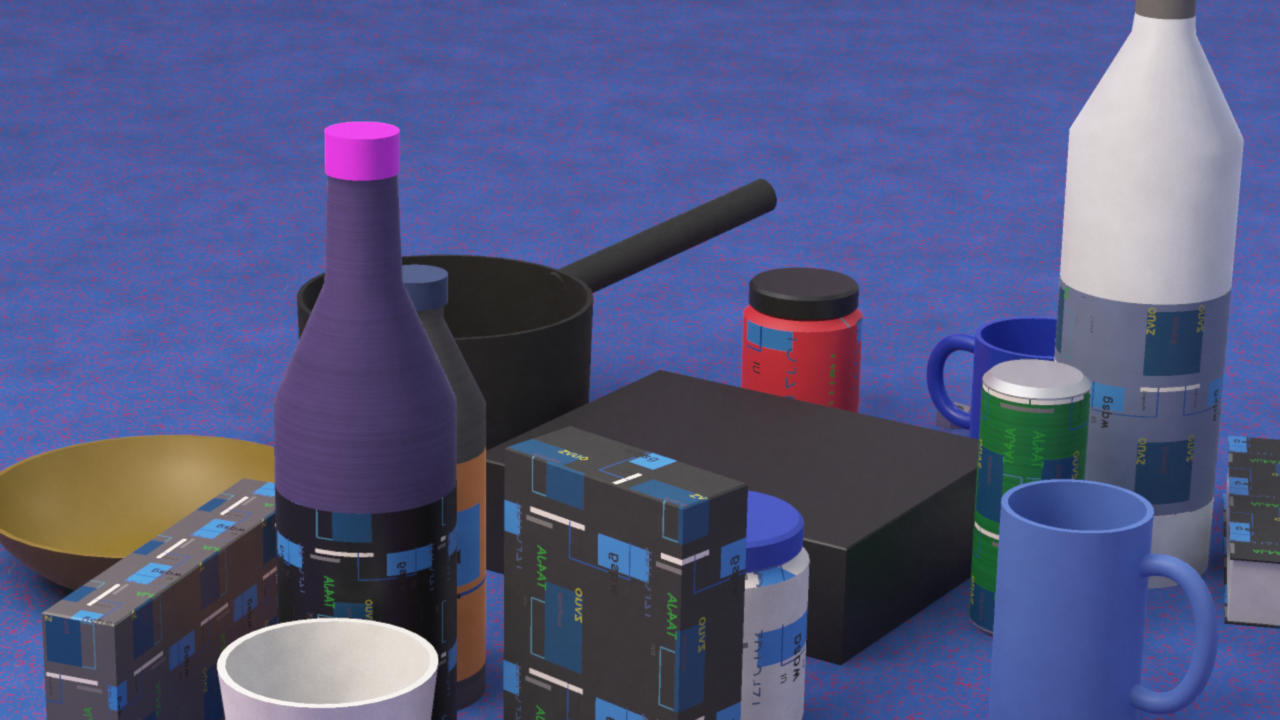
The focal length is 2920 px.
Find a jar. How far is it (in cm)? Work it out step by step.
Location: (803, 337)
Endpoints: (743, 336), (861, 341)
Size in the image = sqrt((861 - 743)**2 + (341 - 336)**2) = 118 px
Real size ~ 6.9 cm
Distance from the camera = focal length * real size / size in the image = 2920 * 6.9 / 118 = 170.7 cm
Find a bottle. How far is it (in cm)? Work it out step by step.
Location: (368, 428)
Endpoints: (365, 122), (365, 619)
Size in the image = 619 - 122 = 497 px
Real size ~ 20.4 cm
Distance from the camera = focal length * real size / size in the image = 2920 * 20.4 / 497 = 119.9 cm
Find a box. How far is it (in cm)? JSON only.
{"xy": [166, 616], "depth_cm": 126.7}
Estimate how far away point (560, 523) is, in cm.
117.4
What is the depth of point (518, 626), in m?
1.21
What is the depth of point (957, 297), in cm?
202.2
